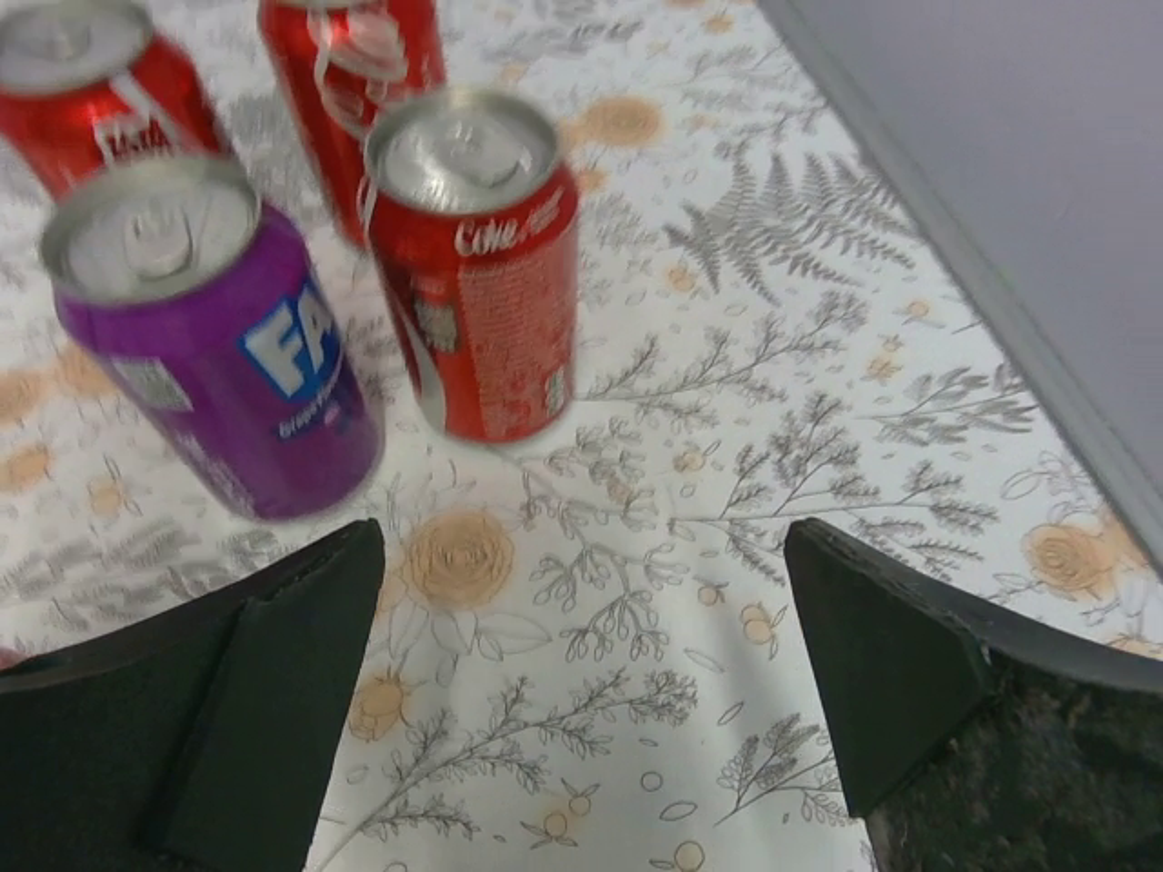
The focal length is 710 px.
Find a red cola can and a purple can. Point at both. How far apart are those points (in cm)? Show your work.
Red cola can: pixel (475, 195), depth ≈ 19.0 cm
Purple can: pixel (184, 280), depth ≈ 17.1 cm
Offset in the image plane ≈ 7.3 cm
Depth offset = 19.0 - 17.1 = 1.9 cm
Distance = √(offset in the image plane² + depth offset²) = √(7.3² + 1.9²) = 7.5 cm
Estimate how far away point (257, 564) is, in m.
0.254
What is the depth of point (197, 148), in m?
0.243
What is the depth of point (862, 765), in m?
0.117
